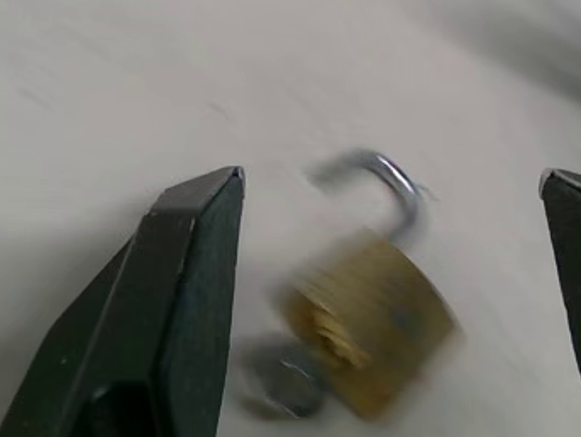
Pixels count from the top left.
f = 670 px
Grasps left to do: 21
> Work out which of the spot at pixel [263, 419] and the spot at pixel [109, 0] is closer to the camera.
spot at pixel [263, 419]
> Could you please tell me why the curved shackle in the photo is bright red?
The shackle isn't red; it's a shiny silver colour.
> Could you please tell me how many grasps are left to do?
21 grasps
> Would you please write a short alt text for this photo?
A blurry view of an open padlock lying on a pale surface between two dark gripper fingers.
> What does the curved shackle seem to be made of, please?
Shiny metal, probably steel.
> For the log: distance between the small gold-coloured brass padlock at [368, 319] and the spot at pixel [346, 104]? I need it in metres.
0.054
